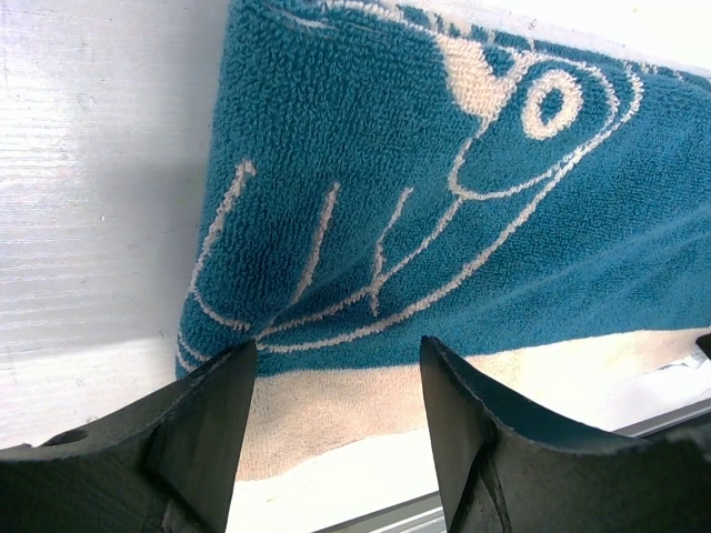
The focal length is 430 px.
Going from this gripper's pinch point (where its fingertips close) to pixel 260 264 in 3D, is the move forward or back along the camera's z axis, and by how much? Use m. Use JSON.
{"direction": "back", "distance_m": 0.026}

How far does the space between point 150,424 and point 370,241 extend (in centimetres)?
8.2

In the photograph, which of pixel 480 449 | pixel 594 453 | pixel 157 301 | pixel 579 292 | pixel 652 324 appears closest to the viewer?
pixel 594 453

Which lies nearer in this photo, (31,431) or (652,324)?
(31,431)

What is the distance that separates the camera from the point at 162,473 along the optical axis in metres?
0.075

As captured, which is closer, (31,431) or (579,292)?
(31,431)

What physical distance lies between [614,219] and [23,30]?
0.651 ft

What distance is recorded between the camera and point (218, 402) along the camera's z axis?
106mm

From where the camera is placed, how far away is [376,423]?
21.9 cm

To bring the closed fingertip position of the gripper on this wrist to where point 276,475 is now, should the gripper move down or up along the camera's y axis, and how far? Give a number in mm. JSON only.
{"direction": "down", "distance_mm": 83}

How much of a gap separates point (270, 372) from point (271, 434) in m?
0.041

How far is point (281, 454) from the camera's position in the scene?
0.652 feet

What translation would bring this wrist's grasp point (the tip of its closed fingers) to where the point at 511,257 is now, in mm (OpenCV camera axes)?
(66, -29, 19)

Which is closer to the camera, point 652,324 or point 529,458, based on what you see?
point 529,458

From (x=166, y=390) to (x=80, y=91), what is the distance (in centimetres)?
7.5

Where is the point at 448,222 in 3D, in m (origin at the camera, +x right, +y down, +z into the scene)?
(0.029, -0.016, 0.146)

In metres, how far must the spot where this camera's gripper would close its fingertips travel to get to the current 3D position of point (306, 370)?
0.031

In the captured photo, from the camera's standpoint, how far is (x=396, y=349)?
18.3 centimetres

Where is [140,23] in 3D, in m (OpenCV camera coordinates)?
(-0.053, -0.058, 0.101)

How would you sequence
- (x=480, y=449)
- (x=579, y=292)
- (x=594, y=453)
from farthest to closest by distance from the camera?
(x=579, y=292) → (x=480, y=449) → (x=594, y=453)

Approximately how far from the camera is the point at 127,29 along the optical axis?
0.330ft

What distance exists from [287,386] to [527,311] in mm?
112

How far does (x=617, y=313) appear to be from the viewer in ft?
0.778

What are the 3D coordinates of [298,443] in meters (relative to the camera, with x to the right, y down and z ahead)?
(-0.030, 0.081, 0.202)

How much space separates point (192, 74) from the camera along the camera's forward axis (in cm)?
11.1

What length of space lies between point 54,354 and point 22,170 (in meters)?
0.063

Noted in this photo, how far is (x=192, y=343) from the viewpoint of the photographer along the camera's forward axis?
0.129 metres
